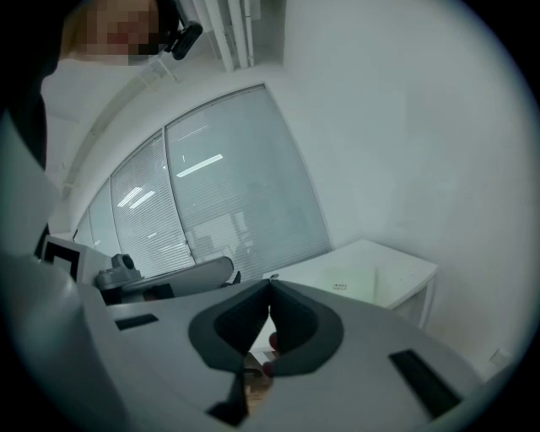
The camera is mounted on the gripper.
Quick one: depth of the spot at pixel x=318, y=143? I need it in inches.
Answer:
Its depth is about 34.2 in.
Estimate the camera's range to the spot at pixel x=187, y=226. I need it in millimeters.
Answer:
925 mm or so.
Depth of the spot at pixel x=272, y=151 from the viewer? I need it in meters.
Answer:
I'd estimate 0.896 m.
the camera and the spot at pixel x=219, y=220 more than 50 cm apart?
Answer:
yes
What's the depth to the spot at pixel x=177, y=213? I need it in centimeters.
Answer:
Around 91.8 cm.
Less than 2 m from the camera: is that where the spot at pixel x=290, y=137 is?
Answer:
yes
